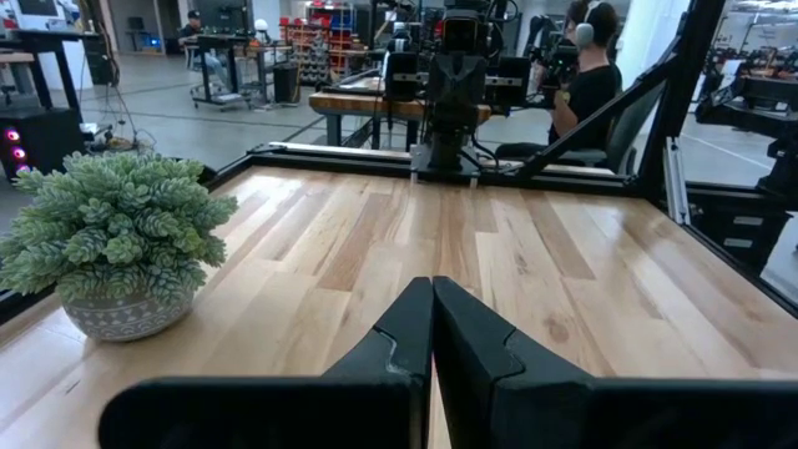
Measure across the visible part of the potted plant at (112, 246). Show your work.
Physical span ≈ 14.4 cm
Opposite edges: (92, 337), (133, 155)
Span in the image = √((133 − 92)² + (337 − 155)²) = 187 px
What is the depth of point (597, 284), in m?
0.446
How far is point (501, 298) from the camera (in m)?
0.412
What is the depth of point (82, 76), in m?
4.365
